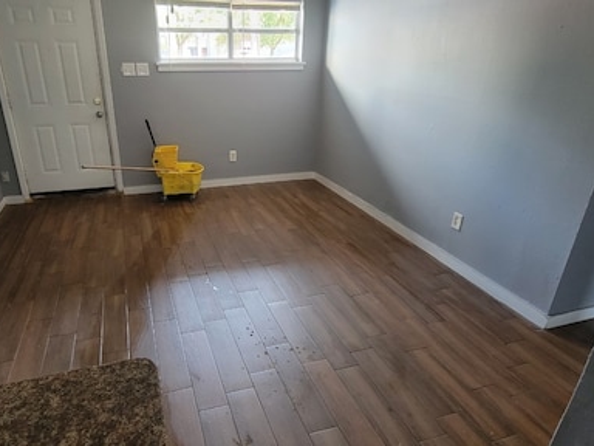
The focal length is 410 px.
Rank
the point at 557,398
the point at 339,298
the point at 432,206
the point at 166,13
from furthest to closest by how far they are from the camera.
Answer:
the point at 166,13 → the point at 432,206 → the point at 339,298 → the point at 557,398

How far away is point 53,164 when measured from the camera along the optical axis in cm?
377

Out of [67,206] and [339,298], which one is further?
[67,206]

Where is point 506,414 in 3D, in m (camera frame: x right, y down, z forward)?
(0.86, 0.79, 1.82)

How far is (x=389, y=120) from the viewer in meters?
3.49

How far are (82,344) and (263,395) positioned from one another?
0.97 m

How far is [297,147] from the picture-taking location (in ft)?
15.4

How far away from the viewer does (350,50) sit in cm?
393

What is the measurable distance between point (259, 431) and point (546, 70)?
222 cm

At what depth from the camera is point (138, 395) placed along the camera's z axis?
1.94 feet

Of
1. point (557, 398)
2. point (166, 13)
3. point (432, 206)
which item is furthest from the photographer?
point (166, 13)

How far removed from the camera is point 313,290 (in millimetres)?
2616

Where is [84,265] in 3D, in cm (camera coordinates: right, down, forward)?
(-149, 30, 270)

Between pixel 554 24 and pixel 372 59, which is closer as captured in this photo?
pixel 554 24

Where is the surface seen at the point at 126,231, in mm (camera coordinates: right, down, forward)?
(-1429, 71, 3265)

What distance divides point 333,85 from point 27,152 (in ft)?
10.1

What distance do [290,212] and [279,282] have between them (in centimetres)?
126

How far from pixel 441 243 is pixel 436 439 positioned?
1638mm

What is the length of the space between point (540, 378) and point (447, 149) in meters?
1.52

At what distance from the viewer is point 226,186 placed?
4.46 meters

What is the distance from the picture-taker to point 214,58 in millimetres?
4031

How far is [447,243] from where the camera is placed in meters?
3.03

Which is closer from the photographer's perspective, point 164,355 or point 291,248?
point 164,355
